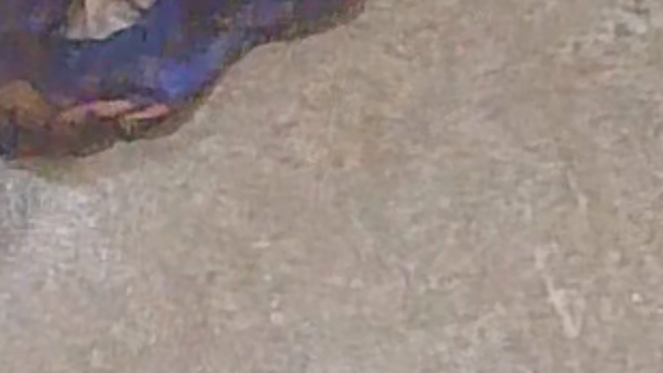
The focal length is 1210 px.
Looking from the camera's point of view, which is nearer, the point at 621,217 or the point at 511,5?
the point at 621,217

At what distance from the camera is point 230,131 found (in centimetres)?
62.0

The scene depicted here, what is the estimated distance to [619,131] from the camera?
627mm

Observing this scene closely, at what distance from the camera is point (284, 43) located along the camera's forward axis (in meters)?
0.639

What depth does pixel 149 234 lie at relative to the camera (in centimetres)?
59.2

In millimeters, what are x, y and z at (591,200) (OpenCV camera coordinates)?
(128, 7, 609)

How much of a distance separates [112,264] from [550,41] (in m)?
0.260

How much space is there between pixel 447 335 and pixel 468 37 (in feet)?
0.558

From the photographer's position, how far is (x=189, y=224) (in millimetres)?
595

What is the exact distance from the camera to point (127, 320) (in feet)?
1.884

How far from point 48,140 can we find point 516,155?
23.5 cm

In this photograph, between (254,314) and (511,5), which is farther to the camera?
(511,5)

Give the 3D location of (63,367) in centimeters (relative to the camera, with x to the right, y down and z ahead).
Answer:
(-12.4, 8.3, 56.5)

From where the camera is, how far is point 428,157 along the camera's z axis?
61.9 centimetres

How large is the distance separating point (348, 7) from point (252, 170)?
0.347 ft

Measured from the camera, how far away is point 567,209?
1.991 feet

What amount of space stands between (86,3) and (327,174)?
15.0cm

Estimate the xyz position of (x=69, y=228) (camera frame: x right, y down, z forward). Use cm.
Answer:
(-12.7, 2.0, 58.9)

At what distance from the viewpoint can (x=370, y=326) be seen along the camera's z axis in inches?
22.74

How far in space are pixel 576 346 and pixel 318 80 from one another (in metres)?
0.187

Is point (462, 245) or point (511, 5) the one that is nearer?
point (462, 245)
